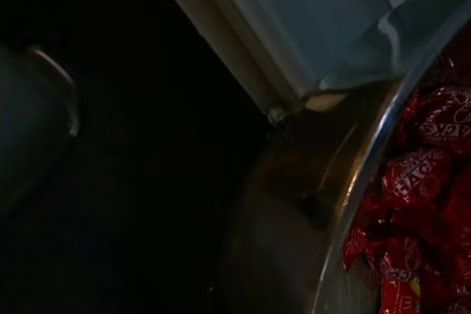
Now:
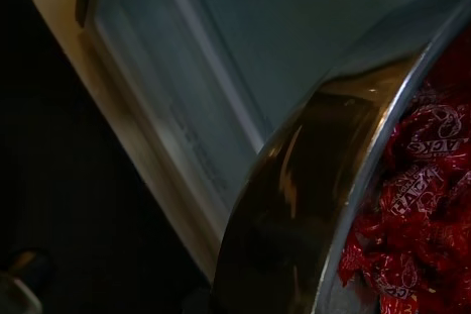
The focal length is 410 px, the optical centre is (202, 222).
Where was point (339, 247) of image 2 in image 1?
on the gripper
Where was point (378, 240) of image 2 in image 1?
moved
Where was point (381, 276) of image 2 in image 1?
moved
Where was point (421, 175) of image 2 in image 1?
moved
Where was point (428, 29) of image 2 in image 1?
on the gripper
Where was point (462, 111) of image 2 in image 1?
moved
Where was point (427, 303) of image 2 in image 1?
moved
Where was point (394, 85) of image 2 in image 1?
on the gripper
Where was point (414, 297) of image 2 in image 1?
moved
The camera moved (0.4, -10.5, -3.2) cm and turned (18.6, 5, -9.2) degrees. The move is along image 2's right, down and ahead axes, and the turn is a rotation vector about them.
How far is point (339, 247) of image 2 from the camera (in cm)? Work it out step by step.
Same point in image 1: it moves with the camera, so can't triangulate
Depth by eye ≈ 6.3 cm
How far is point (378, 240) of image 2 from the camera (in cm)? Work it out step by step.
Same point in image 1: it moved, so can't triangulate
Depth by eye ≈ 13.2 cm
